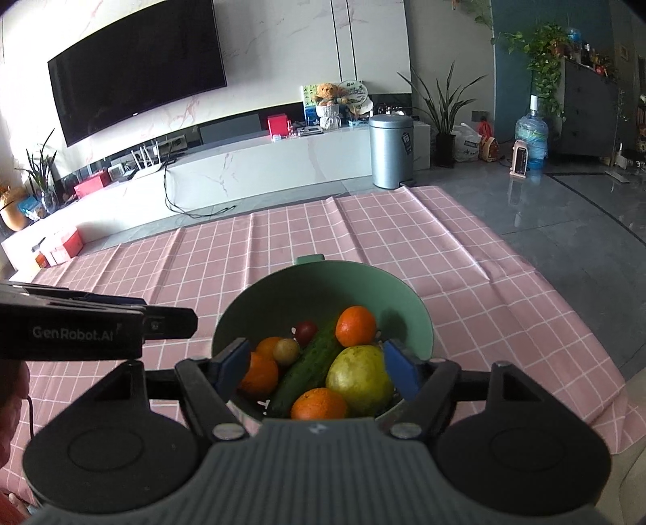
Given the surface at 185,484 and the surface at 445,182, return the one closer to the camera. surface at 185,484
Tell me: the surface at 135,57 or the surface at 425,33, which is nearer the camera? surface at 135,57
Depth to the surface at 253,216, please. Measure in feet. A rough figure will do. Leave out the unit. 2
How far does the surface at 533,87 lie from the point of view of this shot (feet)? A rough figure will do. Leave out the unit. 6
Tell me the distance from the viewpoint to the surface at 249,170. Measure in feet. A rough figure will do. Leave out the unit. 5
